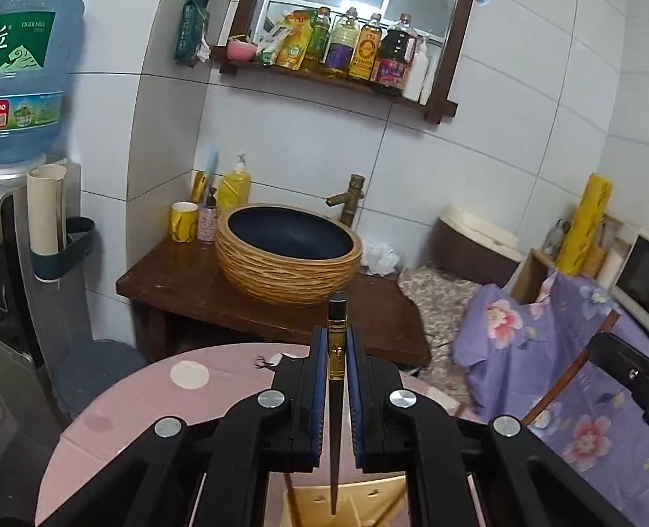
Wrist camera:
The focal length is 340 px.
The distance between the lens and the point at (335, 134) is 38.8 inches.
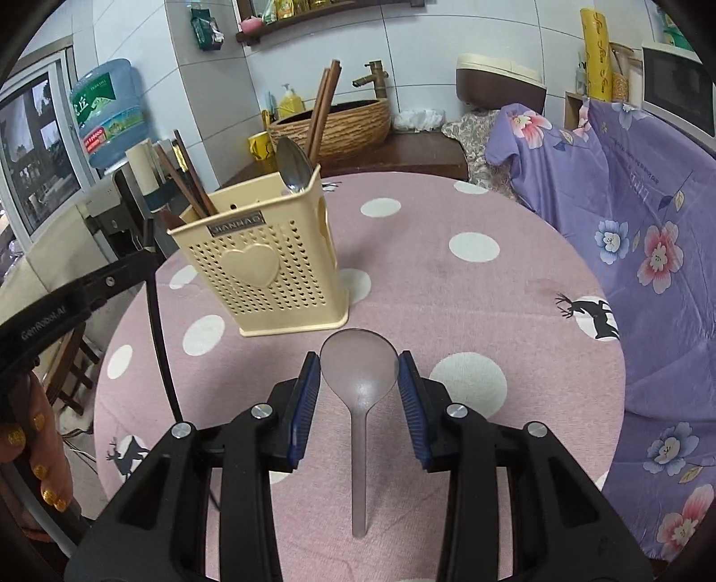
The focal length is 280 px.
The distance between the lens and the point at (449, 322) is 10.6 inches.
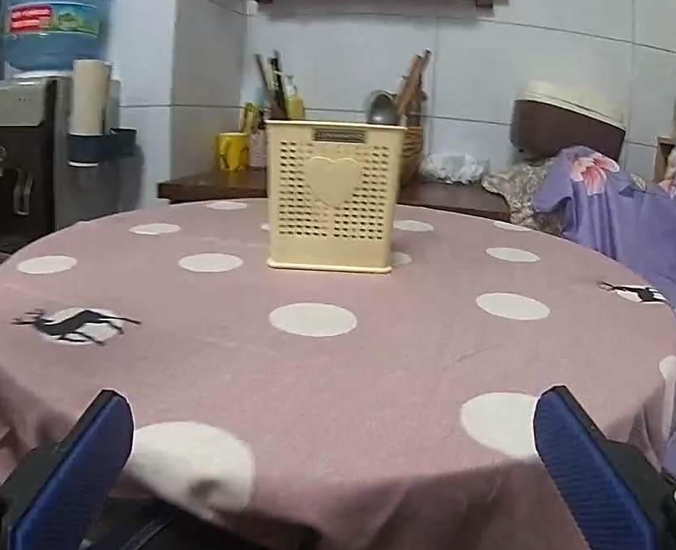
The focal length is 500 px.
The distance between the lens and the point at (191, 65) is 45.9 inches.
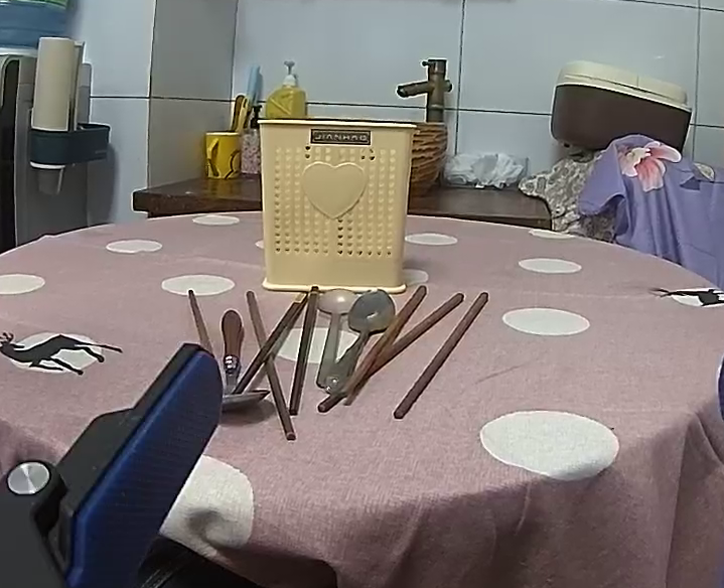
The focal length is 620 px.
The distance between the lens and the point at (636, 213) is 35.8 inches.
